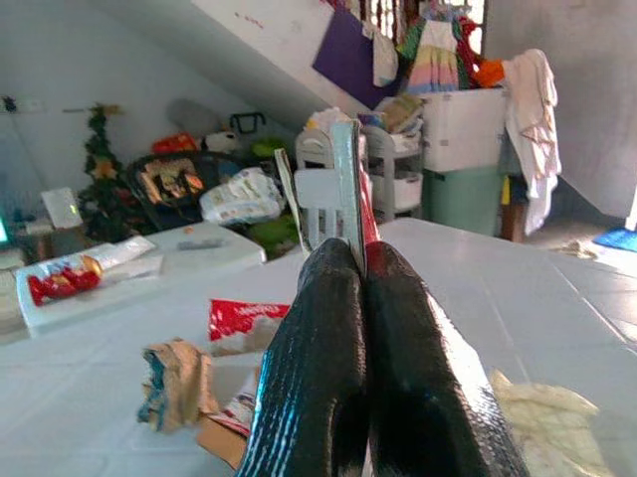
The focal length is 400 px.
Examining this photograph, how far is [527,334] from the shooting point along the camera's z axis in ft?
1.415

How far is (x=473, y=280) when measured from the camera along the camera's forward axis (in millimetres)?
558

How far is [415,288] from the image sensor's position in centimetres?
7.1

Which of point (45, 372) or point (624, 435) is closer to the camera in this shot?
point (624, 435)

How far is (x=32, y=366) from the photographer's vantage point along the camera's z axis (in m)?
0.408

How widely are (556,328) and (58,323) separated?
109.3 cm

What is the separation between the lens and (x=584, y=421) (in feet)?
0.880

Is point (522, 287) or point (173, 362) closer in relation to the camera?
point (173, 362)

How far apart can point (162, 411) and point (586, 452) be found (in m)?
0.280

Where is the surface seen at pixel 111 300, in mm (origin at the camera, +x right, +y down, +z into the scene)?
(-556, 190, 1095)

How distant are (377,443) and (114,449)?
317 millimetres

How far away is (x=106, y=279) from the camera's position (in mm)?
1221

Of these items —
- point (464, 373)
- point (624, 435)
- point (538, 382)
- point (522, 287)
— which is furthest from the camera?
point (522, 287)

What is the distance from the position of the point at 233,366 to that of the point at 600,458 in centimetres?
28.8

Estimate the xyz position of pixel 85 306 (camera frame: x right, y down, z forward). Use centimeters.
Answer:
(-61.6, 20.2, 107.3)

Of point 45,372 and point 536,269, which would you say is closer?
point 45,372

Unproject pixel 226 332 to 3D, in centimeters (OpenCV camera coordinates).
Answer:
(-9.1, 10.3, 40.8)

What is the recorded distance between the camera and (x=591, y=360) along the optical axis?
383 mm

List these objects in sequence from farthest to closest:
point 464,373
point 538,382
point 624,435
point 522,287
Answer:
point 522,287
point 538,382
point 624,435
point 464,373

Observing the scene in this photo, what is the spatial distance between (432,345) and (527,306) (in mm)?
493

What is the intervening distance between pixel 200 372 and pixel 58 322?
91.6 cm

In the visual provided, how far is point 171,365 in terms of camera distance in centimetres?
29.7

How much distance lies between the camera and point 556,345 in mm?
410
